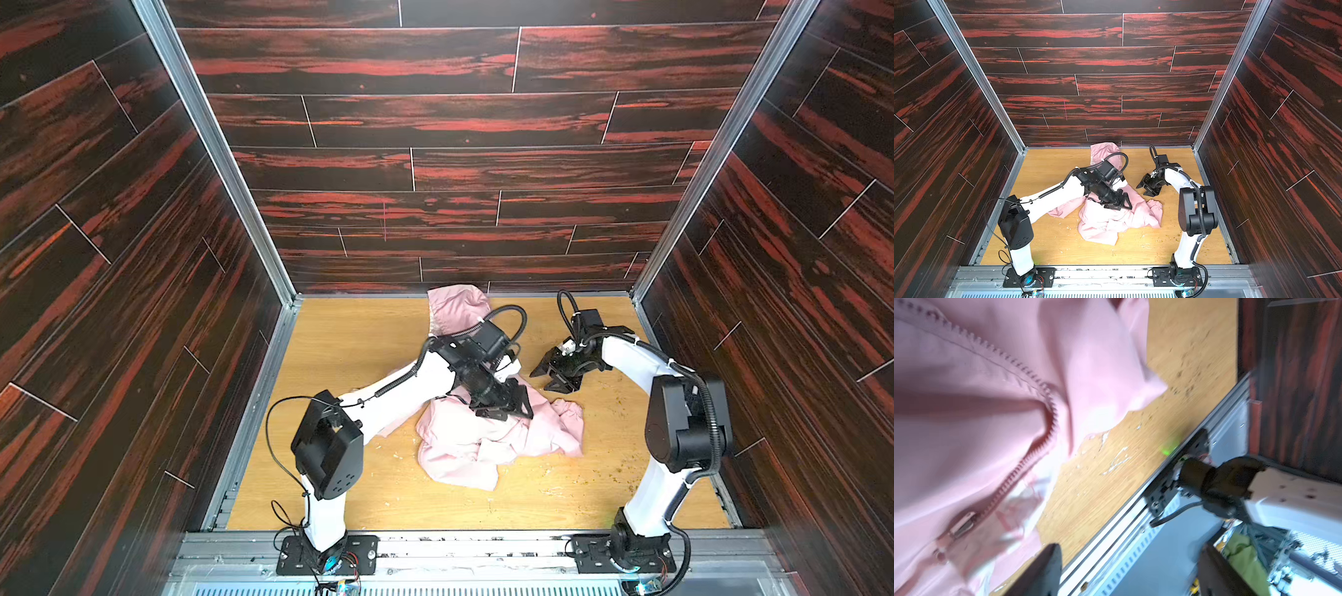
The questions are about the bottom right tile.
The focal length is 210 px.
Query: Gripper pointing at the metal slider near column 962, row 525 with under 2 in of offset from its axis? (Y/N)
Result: N
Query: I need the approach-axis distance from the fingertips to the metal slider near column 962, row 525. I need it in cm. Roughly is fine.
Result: 5 cm ahead.
